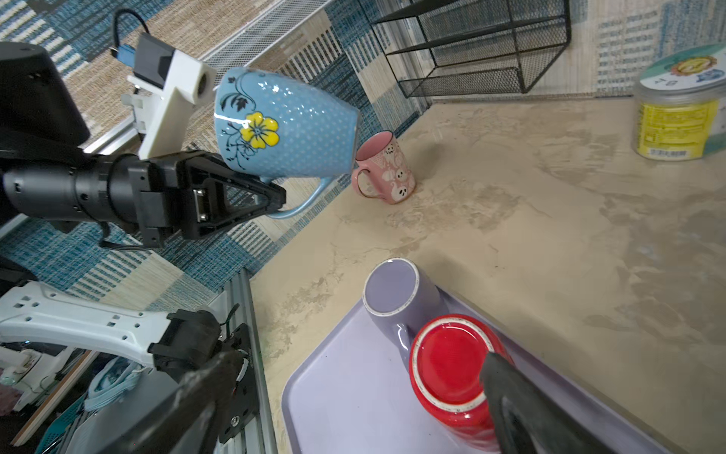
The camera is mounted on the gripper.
Input: To put a marker next to the yellow flower at 260,131 on the side nearest the upside-down red mug, should it go on the left or right of the yellow flower at 260,131 in the photo?
Output: Right
Input: After releasing the upside-down red mug, which way in the camera image should the wrist move to get to the yellow flower at 260,131, right or left?
Output: Left
Input: If the robot collected items in top-down order as shown in the photo, which of the upside-down red mug or the yellow flower at 260,131 would be collected later?
Output: The upside-down red mug
